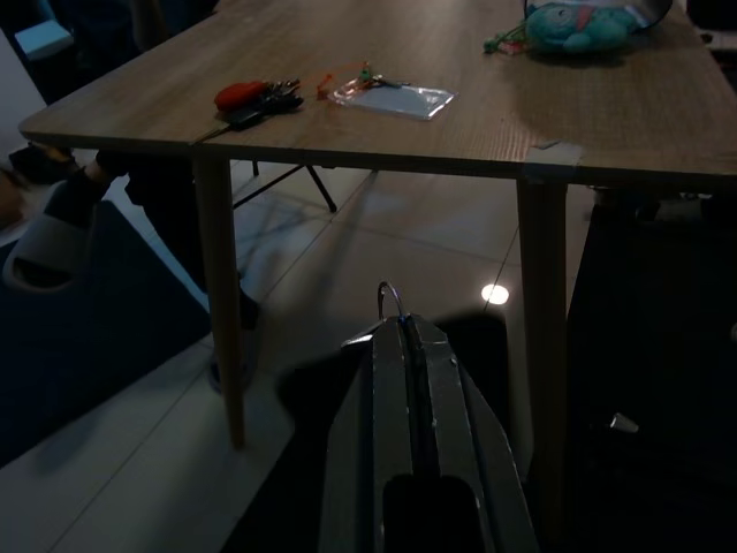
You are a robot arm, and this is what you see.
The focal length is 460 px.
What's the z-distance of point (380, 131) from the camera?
Approx. 380 millimeters.

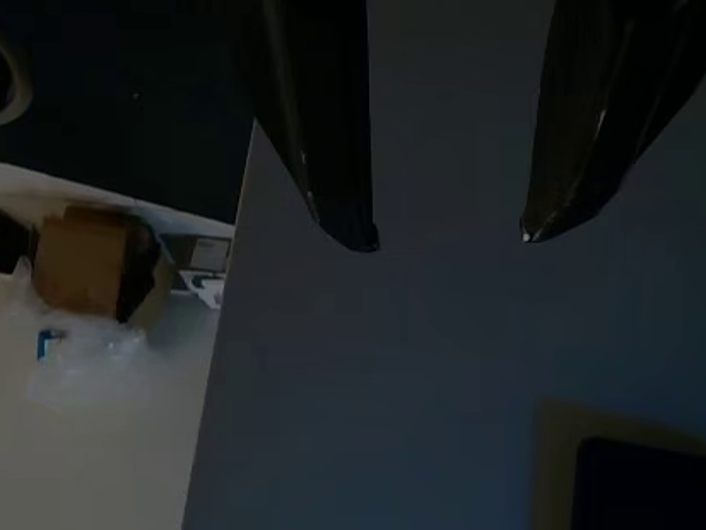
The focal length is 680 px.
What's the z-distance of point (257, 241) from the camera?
Approx. 290 millimeters.

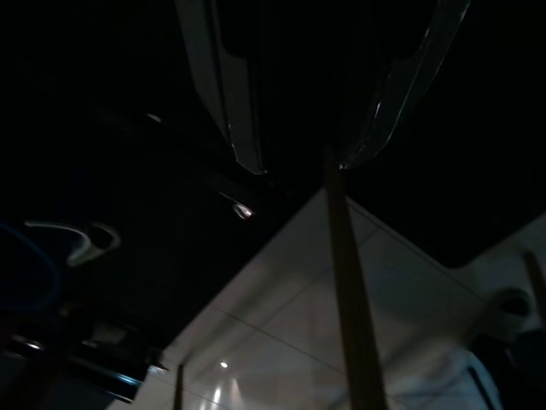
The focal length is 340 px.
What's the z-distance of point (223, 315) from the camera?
Approx. 1077 millimeters.

